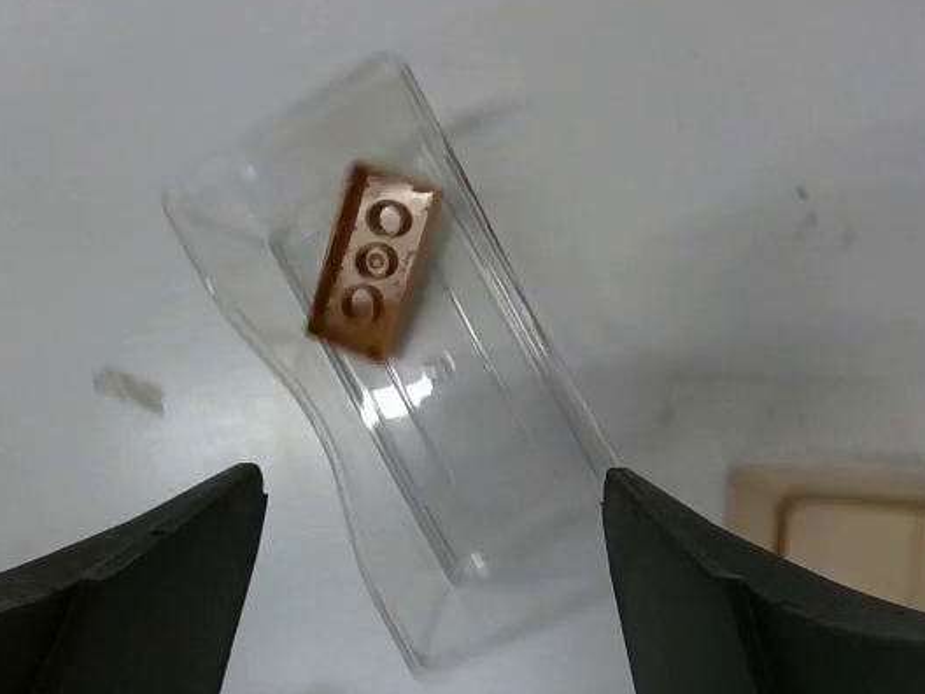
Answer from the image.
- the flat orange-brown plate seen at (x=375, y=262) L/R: Left.
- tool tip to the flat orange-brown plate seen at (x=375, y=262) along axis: 107 mm.
